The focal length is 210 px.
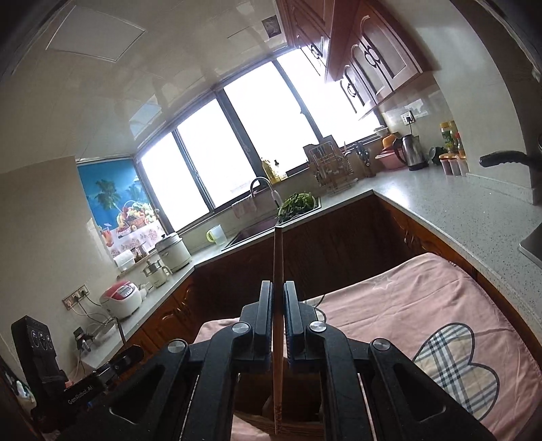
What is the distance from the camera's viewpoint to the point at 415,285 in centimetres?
39.8

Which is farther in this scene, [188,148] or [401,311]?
[188,148]

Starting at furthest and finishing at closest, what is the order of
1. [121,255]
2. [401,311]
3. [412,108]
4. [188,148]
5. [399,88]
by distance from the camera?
[188,148]
[121,255]
[412,108]
[399,88]
[401,311]

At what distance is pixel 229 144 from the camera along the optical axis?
1.98m

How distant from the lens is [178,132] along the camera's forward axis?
1996 millimetres

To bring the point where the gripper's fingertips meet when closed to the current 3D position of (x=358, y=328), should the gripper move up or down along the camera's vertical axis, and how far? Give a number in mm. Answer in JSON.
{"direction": "down", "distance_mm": 171}

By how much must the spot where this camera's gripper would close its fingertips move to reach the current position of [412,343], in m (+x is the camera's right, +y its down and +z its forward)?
(0.247, 0.165, 0.150)

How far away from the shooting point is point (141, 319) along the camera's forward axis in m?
0.96

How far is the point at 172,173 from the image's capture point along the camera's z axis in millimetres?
2176

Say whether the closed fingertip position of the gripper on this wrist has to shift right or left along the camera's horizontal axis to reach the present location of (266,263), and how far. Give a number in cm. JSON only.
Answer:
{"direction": "left", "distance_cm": 6.1}

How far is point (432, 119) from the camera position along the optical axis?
0.84 metres

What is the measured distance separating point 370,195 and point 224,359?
1.27 metres

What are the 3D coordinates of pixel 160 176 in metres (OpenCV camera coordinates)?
(-1.402, -0.691, 2.211)

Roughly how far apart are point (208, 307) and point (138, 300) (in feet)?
1.87

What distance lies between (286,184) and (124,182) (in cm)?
184.2

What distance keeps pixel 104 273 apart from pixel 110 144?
134.6 centimetres

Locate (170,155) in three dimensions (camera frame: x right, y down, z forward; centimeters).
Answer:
(-122.8, -90.4, 210.6)

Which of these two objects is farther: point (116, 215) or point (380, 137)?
point (116, 215)

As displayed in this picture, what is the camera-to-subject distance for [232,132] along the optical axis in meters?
1.91

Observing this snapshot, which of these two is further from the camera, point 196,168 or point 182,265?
point 196,168

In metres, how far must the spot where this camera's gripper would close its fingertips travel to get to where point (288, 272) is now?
1.34

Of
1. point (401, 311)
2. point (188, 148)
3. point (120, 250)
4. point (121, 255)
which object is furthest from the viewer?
point (188, 148)

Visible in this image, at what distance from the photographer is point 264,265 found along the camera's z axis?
1.45 meters

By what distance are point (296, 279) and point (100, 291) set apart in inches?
60.87

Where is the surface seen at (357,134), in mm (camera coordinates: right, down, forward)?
(772, -922, 1691)

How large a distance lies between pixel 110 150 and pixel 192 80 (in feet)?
3.91

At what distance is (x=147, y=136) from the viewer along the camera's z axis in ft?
6.48
